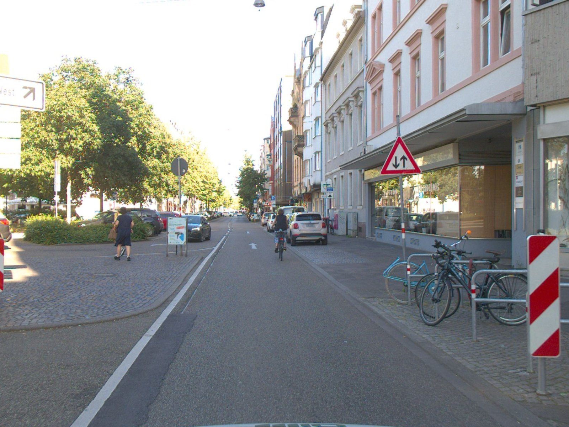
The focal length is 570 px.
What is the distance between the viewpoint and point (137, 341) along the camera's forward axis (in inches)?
273

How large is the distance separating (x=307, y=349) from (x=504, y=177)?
43.0 ft

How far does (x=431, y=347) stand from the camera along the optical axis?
693 centimetres

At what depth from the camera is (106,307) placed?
29.4 ft

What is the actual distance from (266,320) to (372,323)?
156 centimetres

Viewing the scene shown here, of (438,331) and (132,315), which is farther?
(132,315)

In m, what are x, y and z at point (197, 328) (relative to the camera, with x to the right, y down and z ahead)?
(-1.18, 1.49, 7.81)

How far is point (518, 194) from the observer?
14224 mm

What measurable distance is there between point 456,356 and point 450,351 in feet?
0.87

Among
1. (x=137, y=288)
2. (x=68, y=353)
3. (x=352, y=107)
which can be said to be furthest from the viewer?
(x=352, y=107)

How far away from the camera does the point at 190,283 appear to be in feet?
41.7

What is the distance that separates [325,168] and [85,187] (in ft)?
63.3

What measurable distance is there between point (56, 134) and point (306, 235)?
1378cm

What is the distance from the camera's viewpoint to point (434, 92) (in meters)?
20.6

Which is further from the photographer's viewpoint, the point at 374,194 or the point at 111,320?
the point at 374,194

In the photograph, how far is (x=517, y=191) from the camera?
14.3m

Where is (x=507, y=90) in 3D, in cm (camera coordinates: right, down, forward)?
(574, -303, 1494)

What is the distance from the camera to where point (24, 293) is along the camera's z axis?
1045 centimetres

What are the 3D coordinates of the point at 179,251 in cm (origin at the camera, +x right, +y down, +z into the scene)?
(-412, 143, 2237)

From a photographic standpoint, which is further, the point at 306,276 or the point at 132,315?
the point at 306,276

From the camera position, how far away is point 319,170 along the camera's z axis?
158ft

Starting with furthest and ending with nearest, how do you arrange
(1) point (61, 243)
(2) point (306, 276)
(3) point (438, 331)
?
(1) point (61, 243) → (2) point (306, 276) → (3) point (438, 331)

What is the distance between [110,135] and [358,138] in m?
14.1
